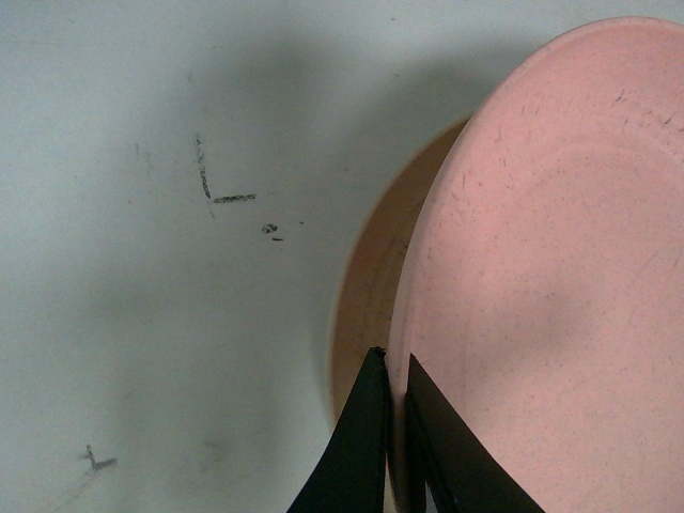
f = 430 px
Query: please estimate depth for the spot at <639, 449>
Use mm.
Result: 150 millimeters
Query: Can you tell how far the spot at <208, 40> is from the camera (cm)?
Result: 18.3 centimeters
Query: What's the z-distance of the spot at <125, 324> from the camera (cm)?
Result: 15.8 centimeters
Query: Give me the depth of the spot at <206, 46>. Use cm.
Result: 18.2 centimeters
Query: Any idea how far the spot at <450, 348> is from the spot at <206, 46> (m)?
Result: 0.160 meters
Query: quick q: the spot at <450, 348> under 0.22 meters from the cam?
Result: Yes
